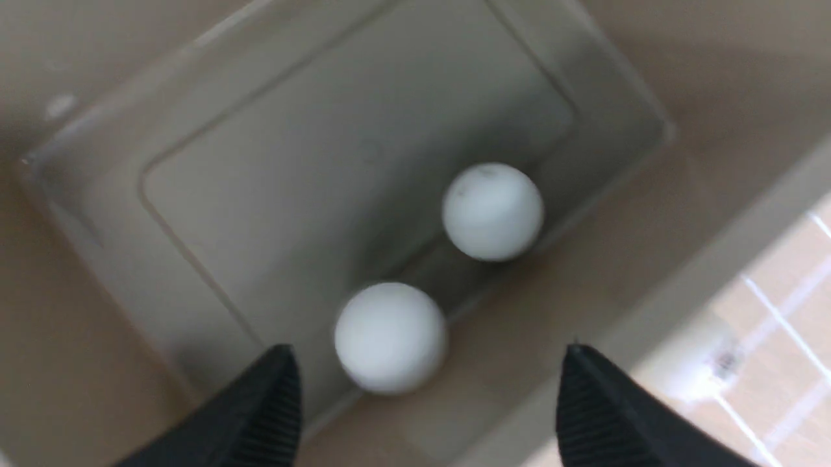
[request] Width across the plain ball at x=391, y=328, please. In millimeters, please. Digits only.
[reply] 43
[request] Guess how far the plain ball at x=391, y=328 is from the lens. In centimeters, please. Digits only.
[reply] 21.6
